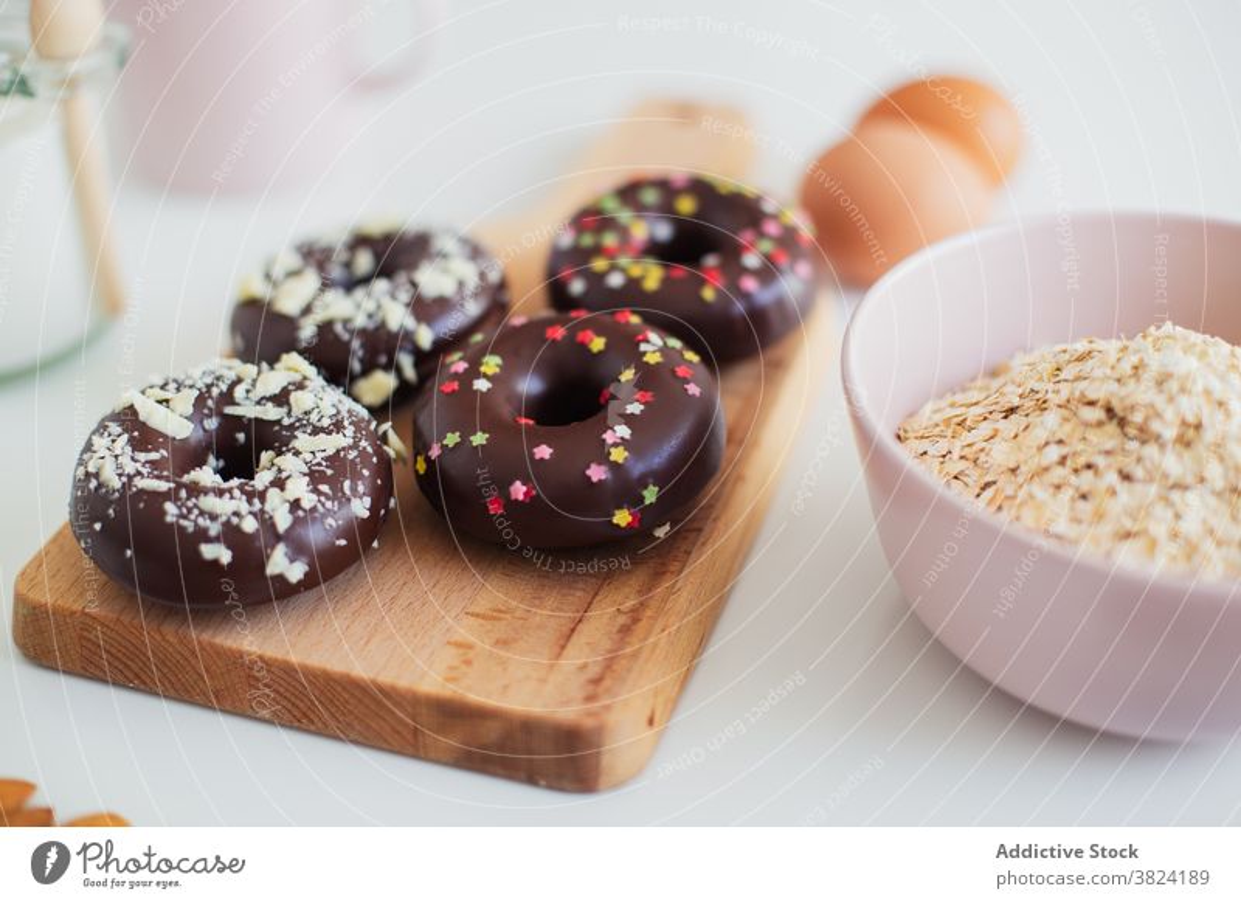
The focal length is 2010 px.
Do you know how wide the chocolate donut at 231,484 is?
Approximately 7.8 centimetres.
Teleop here, how wide is the brown egg at 891,197 so I can set the jaws?
Approximately 4.2 centimetres.
Which lies at a shorter distance from the camera: the wooden cutting board at 473,604 or the brown egg at 891,197?
The wooden cutting board.
Measure the straight-line distance from the brown egg at 891,197 to the chocolate donut at 231,484.
Approximately 24.4 centimetres.
